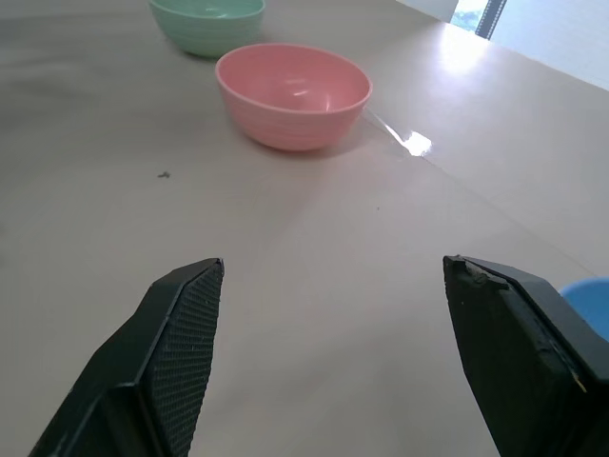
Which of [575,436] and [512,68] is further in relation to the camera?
[512,68]

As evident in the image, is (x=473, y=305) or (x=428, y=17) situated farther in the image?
(x=428, y=17)

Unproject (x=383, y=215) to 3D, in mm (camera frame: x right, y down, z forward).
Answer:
(67, -10, 299)

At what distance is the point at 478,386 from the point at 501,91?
532 millimetres

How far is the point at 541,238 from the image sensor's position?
0.304 meters

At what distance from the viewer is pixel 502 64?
0.584 meters

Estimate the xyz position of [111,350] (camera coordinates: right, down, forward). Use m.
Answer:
(-0.031, 0.020, 0.062)

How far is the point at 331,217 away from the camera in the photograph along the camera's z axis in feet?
0.950

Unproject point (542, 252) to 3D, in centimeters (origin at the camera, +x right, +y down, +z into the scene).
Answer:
(19.2, 1.9, 29.3)

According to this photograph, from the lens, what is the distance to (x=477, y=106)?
0.461m

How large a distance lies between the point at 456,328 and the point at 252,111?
9.07 inches

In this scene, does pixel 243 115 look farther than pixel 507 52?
No

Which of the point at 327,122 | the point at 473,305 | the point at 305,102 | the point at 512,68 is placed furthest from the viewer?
the point at 512,68

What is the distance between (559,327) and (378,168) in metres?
0.290

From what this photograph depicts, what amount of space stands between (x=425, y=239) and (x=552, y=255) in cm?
10.4

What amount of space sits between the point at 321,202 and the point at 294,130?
60 millimetres

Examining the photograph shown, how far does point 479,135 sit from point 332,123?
8.22 inches

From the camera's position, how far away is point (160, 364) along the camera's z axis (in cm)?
6.1

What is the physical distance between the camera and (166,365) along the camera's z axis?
63 millimetres

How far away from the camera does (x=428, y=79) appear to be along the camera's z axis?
1.646ft

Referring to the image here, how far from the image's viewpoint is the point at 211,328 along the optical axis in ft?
0.303

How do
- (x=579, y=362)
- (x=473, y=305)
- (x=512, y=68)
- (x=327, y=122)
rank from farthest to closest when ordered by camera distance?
(x=512, y=68), (x=327, y=122), (x=473, y=305), (x=579, y=362)

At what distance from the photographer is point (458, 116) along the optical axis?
43.3 centimetres
